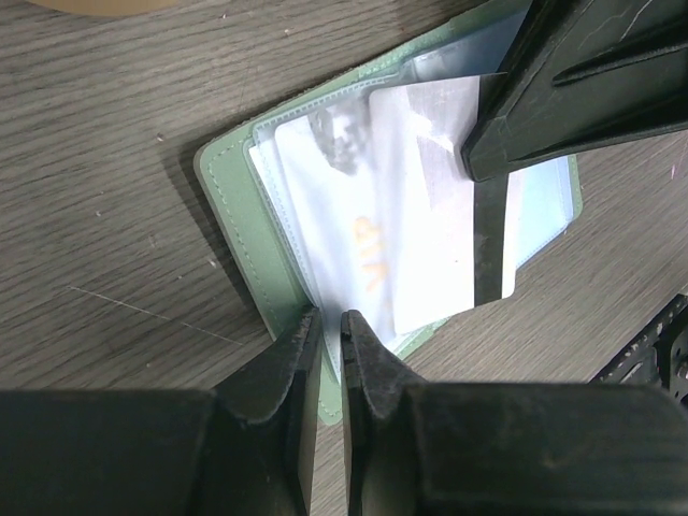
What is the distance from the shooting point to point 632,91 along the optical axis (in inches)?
5.38

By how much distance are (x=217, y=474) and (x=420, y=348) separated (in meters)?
0.155

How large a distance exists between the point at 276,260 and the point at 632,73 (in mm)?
115

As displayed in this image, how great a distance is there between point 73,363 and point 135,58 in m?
0.077

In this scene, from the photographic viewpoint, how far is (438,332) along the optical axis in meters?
0.191

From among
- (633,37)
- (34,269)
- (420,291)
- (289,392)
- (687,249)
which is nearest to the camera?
(289,392)

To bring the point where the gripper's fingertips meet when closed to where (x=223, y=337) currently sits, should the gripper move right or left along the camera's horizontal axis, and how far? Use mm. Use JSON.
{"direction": "left", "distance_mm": 30}

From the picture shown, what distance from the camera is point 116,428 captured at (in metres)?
0.032

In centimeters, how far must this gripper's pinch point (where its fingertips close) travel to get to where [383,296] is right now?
2.3

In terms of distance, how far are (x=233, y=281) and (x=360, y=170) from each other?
0.051 meters

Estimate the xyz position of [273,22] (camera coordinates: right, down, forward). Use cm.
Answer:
(-1.9, -6.4, 12.5)

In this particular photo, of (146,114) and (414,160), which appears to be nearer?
(146,114)

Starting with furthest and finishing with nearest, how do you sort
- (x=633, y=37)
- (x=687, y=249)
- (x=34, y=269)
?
(x=687, y=249), (x=633, y=37), (x=34, y=269)

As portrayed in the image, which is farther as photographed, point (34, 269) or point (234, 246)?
point (234, 246)

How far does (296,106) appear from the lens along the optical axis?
0.426 feet

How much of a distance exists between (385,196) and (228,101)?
0.056 m

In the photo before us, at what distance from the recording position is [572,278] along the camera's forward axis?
24.3 centimetres

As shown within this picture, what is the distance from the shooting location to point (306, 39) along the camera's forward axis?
131mm

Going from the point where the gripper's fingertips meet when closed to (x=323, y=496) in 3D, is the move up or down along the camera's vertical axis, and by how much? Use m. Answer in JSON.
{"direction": "down", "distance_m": 0.071}

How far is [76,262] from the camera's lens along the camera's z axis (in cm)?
11.1

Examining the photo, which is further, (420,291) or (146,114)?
(420,291)

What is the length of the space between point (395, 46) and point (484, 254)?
8.0 centimetres

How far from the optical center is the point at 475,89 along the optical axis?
5.69 inches

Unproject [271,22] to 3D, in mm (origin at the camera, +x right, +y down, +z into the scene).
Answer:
(-20, -64, 125)

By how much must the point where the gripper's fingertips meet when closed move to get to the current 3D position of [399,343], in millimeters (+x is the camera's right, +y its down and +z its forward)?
(26, 13, 25)

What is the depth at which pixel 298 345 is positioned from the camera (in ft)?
0.345

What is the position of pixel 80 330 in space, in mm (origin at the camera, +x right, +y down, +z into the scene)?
(-66, 18, 114)
